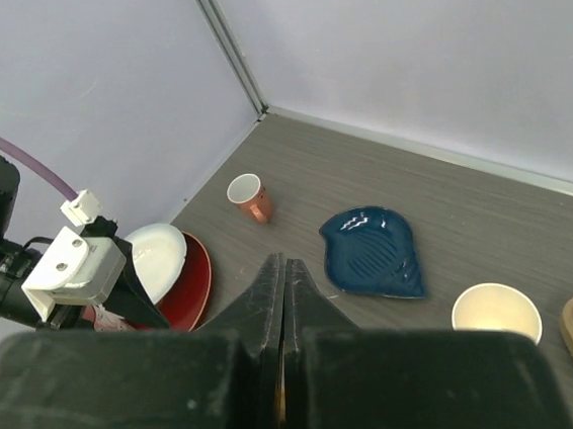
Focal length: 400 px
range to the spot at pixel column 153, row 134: 0.86 metres
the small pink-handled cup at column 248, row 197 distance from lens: 0.75 metres
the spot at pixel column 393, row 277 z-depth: 0.61 metres
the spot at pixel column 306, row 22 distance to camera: 0.72 metres
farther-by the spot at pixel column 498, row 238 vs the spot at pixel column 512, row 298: 0.17 metres
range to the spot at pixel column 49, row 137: 0.72 metres
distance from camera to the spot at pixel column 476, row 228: 0.63 metres
